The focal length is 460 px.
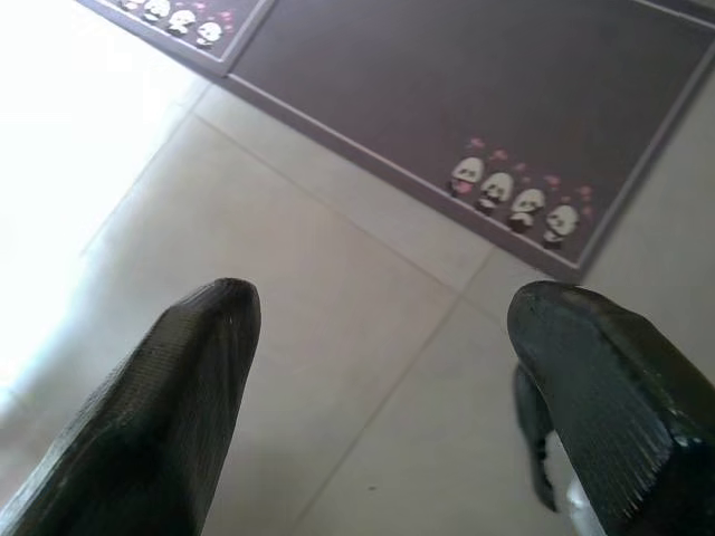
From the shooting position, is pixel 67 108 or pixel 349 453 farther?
pixel 67 108

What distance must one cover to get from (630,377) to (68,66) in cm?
105.5

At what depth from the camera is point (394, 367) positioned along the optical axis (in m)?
0.625

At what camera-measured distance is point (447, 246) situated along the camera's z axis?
2.112 feet

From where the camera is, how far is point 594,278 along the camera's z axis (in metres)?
0.601

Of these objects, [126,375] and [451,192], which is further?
[451,192]

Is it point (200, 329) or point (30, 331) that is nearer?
point (200, 329)

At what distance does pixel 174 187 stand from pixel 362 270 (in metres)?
0.352

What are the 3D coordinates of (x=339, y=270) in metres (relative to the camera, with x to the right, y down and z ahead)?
(-0.031, 0.006, 0.665)

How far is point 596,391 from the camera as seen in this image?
70mm

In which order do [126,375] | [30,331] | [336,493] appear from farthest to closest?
[30,331], [336,493], [126,375]

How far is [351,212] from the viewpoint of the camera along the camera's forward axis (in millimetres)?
678

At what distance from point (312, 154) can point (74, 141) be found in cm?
45.5

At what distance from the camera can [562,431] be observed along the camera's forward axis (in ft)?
0.276

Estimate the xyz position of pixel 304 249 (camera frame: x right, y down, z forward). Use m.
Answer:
(-0.084, -0.025, 0.681)

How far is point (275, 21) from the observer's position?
77.0cm

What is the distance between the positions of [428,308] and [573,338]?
561 mm

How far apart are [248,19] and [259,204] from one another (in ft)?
1.122

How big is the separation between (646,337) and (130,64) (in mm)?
957

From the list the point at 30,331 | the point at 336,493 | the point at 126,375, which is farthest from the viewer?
the point at 30,331

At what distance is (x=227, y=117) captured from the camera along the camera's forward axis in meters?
0.753

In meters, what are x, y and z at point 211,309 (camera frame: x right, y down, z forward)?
(-0.025, 0.007, 0.076)

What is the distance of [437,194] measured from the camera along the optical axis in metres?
0.660
